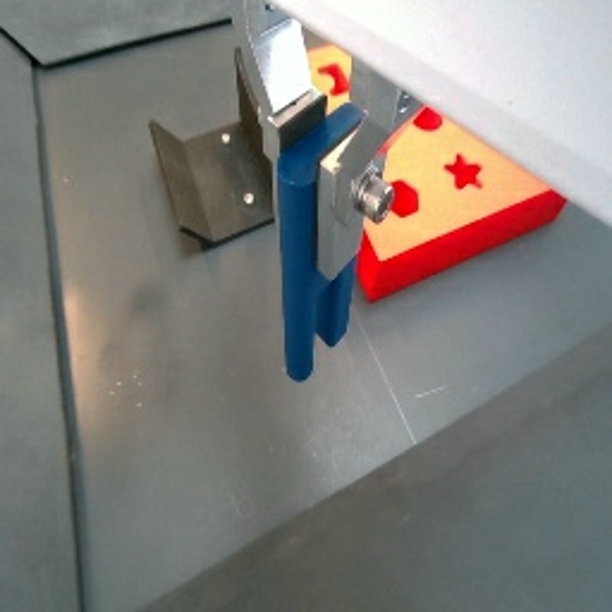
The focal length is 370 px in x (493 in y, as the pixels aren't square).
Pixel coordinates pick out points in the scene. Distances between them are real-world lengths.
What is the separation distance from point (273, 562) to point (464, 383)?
0.192m

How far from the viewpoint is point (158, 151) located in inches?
14.47

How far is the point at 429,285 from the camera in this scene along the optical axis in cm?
35.7

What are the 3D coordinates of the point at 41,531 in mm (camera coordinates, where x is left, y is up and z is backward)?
(170, -112, -244)

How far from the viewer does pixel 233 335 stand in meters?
0.329

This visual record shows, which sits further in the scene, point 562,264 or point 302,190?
point 562,264

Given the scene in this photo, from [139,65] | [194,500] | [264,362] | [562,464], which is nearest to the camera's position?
[562,464]

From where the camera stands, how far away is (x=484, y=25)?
2.39 inches

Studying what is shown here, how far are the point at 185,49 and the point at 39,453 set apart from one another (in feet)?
1.363

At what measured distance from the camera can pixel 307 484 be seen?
0.281 meters

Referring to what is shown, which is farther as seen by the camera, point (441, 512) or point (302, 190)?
point (441, 512)

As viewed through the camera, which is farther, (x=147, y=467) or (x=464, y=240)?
(x=464, y=240)

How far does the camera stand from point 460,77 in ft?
0.216

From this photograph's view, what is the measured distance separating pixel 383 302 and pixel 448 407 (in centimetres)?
8.9

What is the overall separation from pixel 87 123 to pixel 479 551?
1.625ft

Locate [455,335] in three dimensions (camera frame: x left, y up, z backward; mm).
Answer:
(-141, -20, -336)

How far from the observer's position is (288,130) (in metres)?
0.127

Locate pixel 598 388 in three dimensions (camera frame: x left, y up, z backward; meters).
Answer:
(-0.222, -0.046, -0.273)

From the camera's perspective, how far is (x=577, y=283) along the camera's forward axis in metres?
0.364

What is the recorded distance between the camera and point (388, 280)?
333mm

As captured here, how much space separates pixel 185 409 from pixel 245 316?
3.13 inches

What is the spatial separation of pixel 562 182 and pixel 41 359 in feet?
1.137

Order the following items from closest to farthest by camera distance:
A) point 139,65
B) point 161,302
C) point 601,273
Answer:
point 161,302
point 601,273
point 139,65
